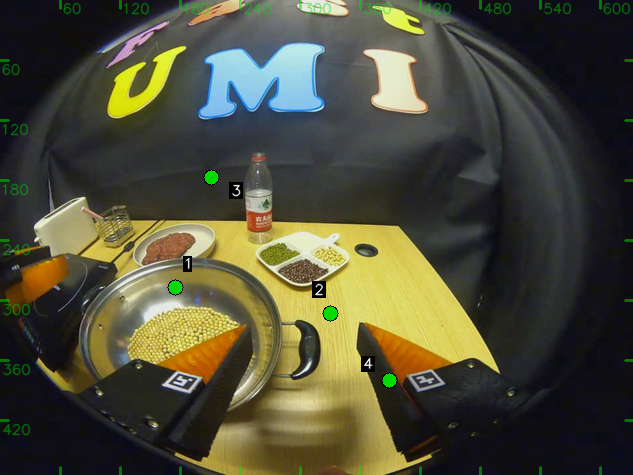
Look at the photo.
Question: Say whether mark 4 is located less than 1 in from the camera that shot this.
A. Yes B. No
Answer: B

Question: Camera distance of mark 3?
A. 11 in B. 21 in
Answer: B

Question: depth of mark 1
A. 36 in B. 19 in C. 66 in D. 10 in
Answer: D

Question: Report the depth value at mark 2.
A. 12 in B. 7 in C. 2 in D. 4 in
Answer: A

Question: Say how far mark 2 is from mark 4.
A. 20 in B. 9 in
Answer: B

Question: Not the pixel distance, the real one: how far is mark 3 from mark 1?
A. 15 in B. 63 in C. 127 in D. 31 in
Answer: A

